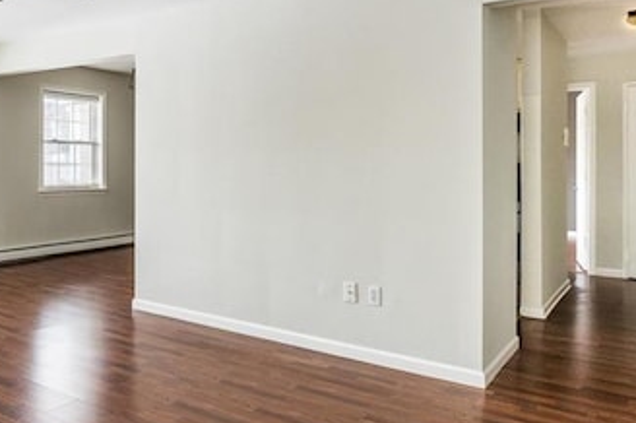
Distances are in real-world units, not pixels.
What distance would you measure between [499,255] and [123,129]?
20.5 feet

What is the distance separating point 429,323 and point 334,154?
118 cm

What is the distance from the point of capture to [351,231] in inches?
154

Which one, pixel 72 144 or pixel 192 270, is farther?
pixel 72 144

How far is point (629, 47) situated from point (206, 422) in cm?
598

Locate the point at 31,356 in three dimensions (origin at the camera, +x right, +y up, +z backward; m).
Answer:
(-1.86, -0.94, -3.65)

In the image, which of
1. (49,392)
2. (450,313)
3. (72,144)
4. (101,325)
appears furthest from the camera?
(72,144)

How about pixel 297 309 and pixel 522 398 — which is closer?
pixel 522 398

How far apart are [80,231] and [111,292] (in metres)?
2.70

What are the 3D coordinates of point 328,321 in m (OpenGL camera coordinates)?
(0.04, -0.72, -4.04)

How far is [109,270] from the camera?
21.7 ft

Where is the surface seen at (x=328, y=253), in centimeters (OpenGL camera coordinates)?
(5, -27, -401)

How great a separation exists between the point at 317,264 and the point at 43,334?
2.05m

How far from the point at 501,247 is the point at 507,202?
0.30 metres

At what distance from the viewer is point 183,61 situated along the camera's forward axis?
14.9ft

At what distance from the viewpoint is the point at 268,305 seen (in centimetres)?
427

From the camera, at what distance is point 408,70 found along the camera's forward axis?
3.66 m

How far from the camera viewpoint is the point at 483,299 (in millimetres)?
3571

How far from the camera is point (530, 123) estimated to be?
16.8 ft

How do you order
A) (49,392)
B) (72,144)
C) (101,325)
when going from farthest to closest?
(72,144) → (101,325) → (49,392)

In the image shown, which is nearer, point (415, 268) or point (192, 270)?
point (415, 268)

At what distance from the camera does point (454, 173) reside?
3.57m

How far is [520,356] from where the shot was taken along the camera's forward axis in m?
4.16
